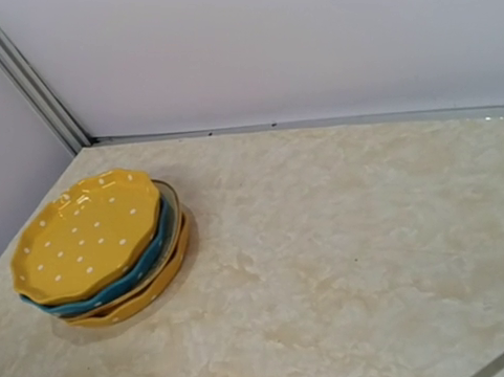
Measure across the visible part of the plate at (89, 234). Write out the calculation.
Physical size: about 19.1 cm
Edge pixels: (17, 290), (155, 187)
Size in the image = sqrt((155 - 17)^2 + (290 - 187)^2) = 172 px
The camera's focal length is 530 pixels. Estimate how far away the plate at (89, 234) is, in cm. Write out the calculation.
Distance = focal length * physical size / size in the image = 530 * 19.1 / 172 = 58.9 cm
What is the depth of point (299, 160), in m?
0.596
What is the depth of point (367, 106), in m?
0.610
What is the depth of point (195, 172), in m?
0.686
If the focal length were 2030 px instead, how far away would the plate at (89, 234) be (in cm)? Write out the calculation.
Distance = focal length * physical size / size in the image = 2030 * 19.1 / 172 = 225.4 cm
